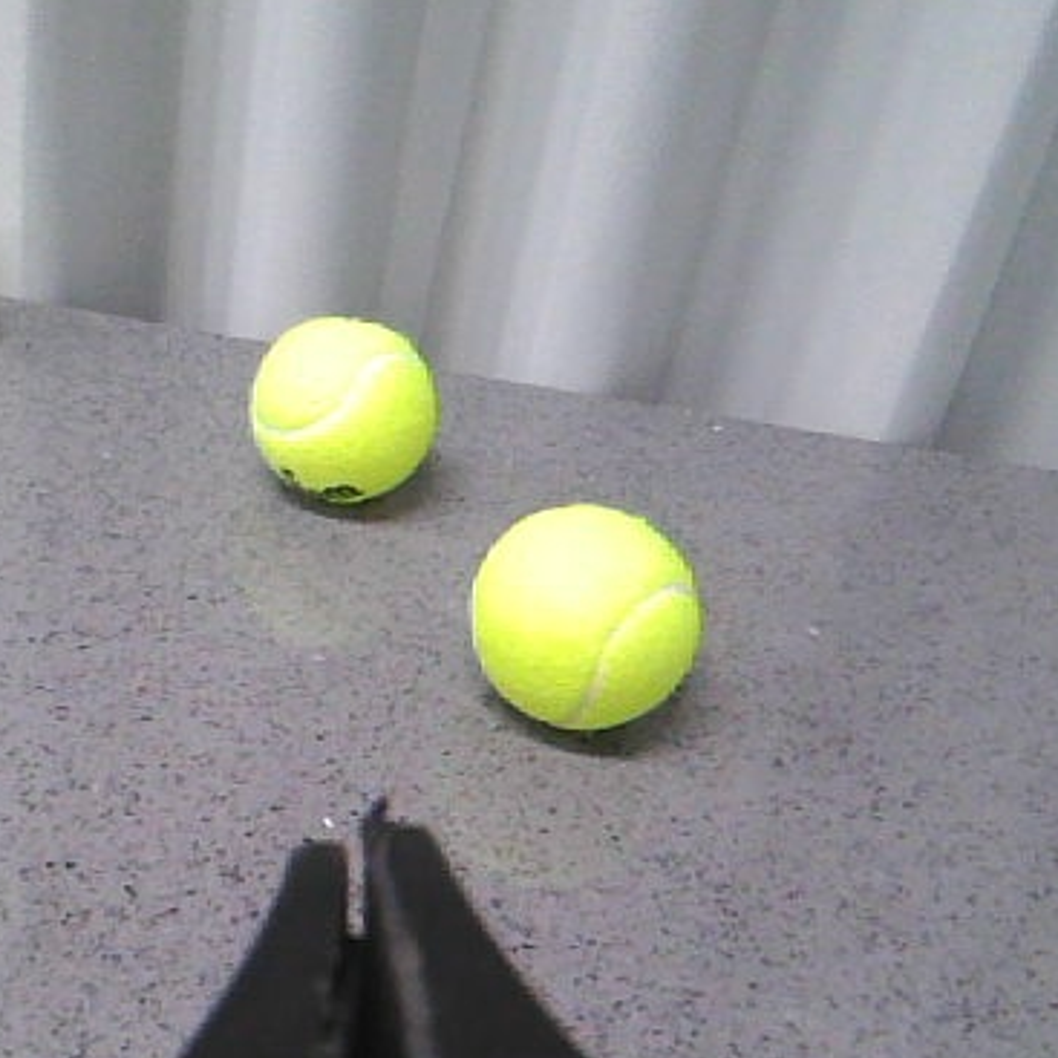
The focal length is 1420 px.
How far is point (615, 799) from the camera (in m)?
0.404
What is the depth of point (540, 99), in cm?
60.2
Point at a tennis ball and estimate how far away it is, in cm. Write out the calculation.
Location: (583, 592)
Edge pixels: (471, 616), (701, 616)
Span in the image = 701 − 471 = 230 px
True span ≈ 6.6 cm
Depth = focal length × true span ÷ span in the image = 1420 × 6.6 ÷ 230 = 40.7 cm
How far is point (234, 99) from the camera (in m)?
0.611
